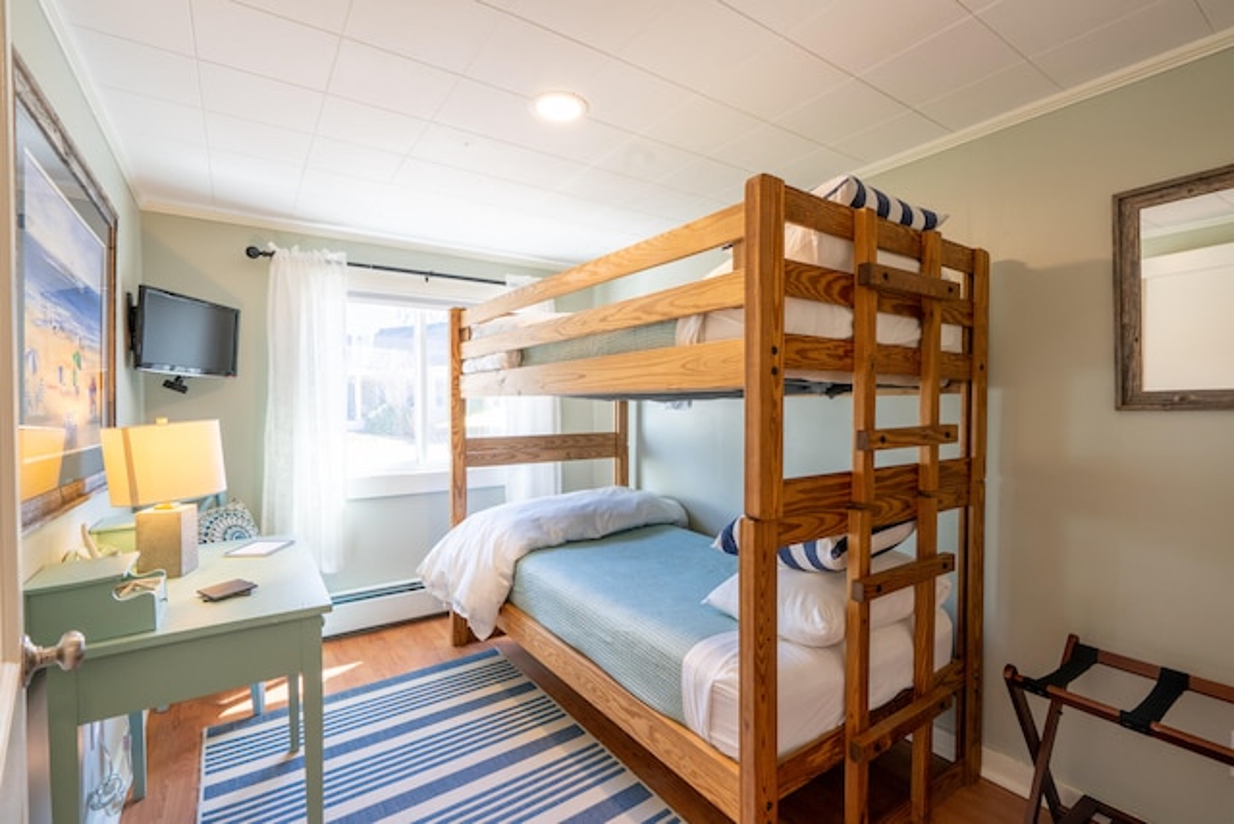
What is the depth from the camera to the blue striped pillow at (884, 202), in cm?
150.7
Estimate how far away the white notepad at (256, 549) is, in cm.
211.5
